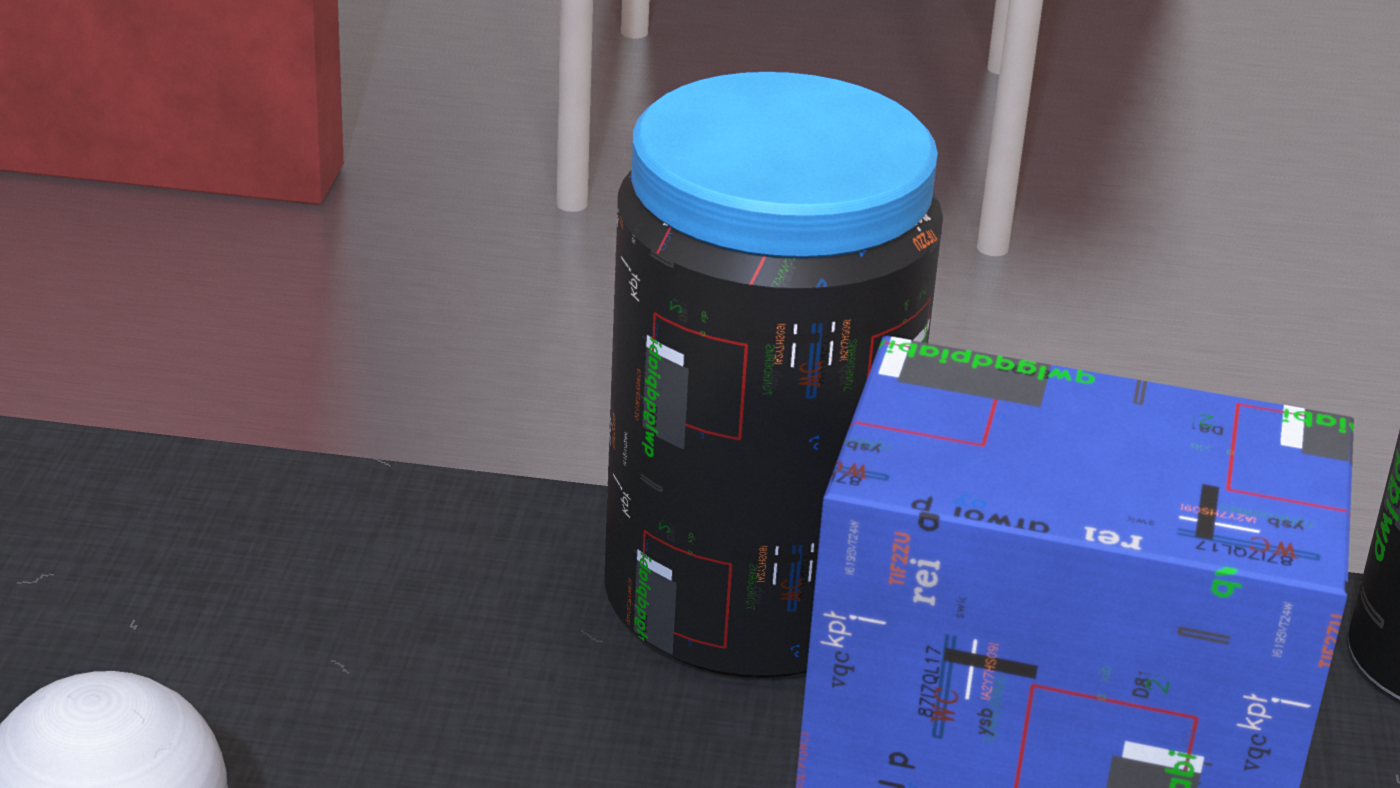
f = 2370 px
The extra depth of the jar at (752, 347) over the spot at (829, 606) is 13.6 cm.
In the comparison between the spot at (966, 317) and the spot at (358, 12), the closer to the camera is the spot at (966, 317).
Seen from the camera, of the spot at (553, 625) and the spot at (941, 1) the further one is the spot at (941, 1).
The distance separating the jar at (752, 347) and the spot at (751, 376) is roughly 0.8 cm.
